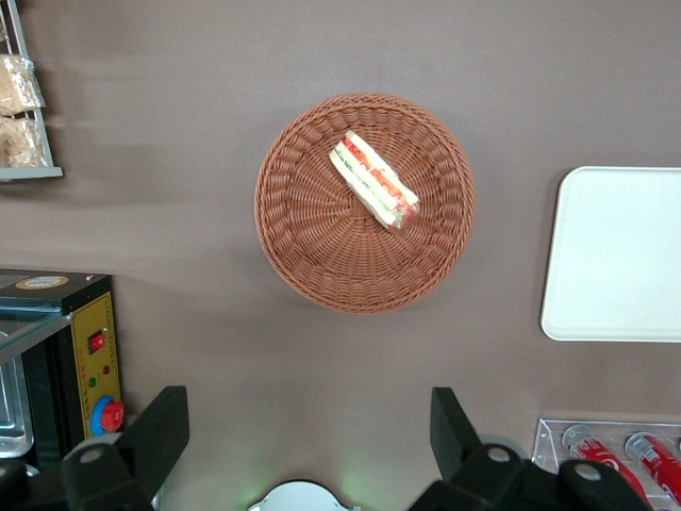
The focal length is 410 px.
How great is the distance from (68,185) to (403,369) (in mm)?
581

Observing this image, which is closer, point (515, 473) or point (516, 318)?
point (515, 473)

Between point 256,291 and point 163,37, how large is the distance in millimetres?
373

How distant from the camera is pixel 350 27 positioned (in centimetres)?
54.5

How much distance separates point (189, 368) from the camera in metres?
0.67

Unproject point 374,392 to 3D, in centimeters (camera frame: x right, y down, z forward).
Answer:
(5.0, 21.6, 67.8)

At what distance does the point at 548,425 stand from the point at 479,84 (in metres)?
0.55

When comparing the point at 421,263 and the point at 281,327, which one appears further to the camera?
the point at 281,327

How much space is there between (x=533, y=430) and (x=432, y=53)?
0.61 m

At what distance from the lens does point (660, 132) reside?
57.2 centimetres

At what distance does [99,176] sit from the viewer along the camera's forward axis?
59.7cm

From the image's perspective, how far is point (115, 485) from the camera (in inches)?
3.55

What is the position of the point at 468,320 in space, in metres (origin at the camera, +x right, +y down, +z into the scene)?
(0.196, 0.094, 0.644)

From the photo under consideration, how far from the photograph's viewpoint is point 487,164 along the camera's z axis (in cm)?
58.6

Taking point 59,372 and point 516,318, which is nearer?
point 59,372

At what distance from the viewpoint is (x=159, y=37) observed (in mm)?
551

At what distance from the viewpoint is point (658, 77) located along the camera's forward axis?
55.5cm

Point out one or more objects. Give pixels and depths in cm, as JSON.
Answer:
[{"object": "sandwich", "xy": [374, 182], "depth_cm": 49.8}, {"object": "tray", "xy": [617, 256], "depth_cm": 61.3}, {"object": "basket", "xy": [309, 244], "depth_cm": 60.4}]
